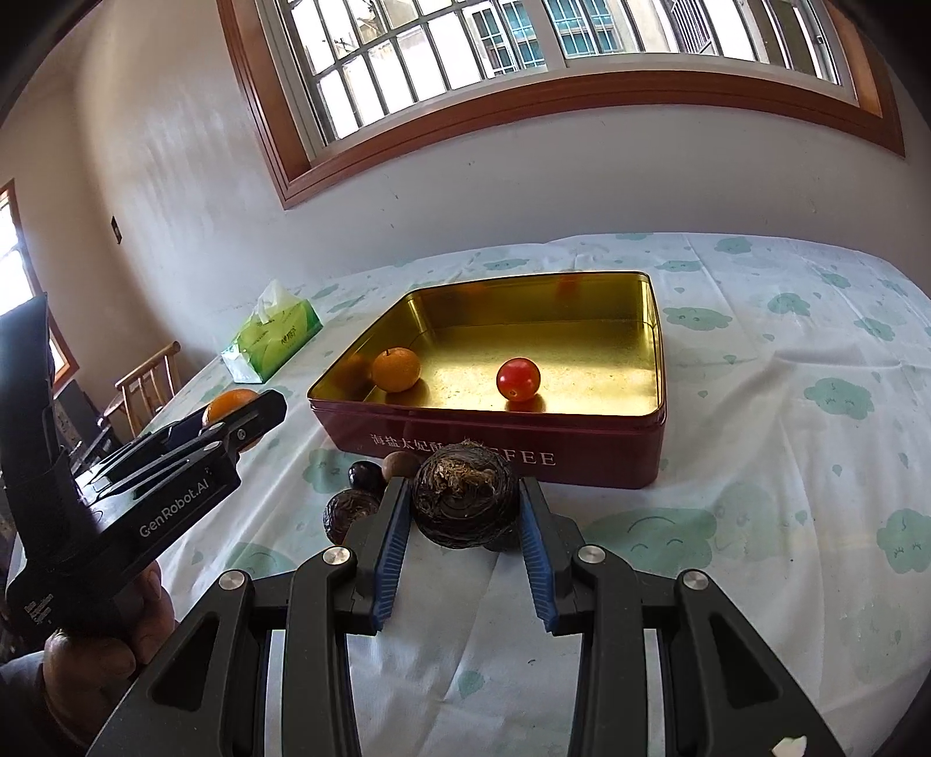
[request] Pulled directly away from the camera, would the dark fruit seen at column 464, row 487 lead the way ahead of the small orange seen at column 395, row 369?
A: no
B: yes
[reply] A: no
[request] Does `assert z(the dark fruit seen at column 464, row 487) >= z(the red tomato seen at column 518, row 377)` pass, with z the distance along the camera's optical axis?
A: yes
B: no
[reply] B: no
